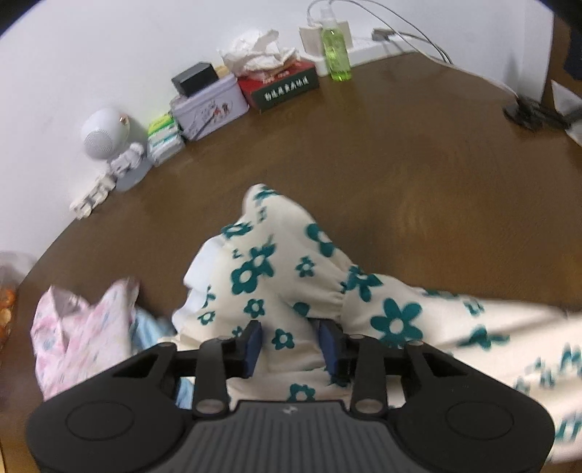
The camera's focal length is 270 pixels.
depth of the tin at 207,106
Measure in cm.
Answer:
32.8
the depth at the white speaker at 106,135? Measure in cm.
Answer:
28.3
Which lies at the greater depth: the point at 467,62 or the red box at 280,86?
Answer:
point at 467,62
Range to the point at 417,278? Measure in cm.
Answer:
18.1
